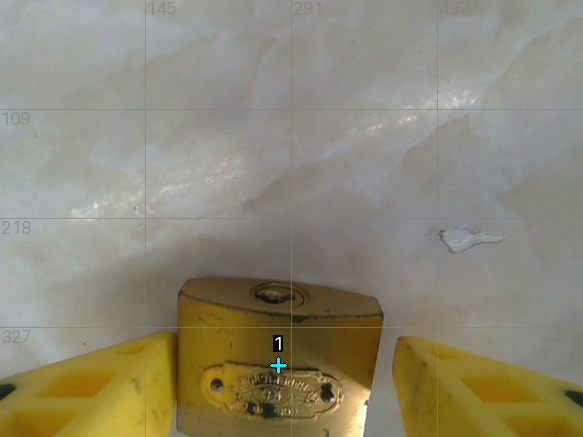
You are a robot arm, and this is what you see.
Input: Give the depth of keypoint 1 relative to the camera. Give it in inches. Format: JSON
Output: {"result_in": 3.1}
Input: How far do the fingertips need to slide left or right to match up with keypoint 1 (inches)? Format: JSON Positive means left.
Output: {"left_in": 0.1}
